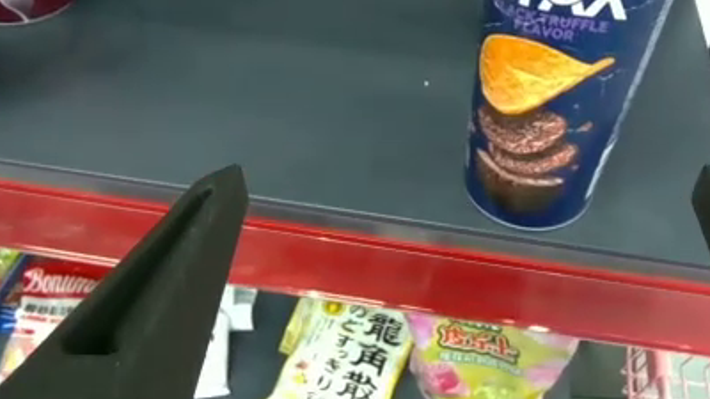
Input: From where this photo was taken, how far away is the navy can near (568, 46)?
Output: 202 millimetres.
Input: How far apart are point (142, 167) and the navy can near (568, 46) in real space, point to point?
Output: 221 millimetres.
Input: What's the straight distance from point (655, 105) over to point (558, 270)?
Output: 138 millimetres.
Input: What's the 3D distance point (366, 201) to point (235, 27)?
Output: 179 millimetres.
